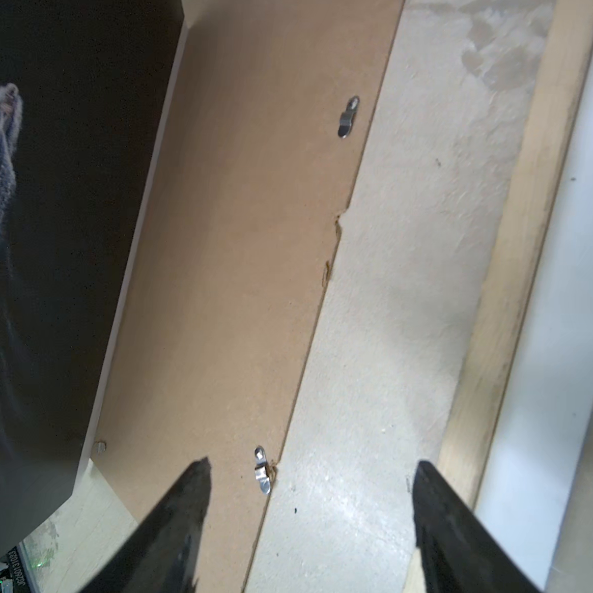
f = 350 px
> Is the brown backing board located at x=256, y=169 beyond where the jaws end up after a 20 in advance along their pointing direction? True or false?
false
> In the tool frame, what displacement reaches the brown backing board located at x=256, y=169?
You'd move 3.5 cm left, 5.0 cm up and 18.6 cm forward.
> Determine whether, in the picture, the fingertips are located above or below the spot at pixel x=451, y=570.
The fingertips appear above the spot at pixel x=451, y=570 in the picture.
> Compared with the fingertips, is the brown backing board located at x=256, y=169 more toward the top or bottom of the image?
The brown backing board located at x=256, y=169 is closer to the top edge than the fingertips.
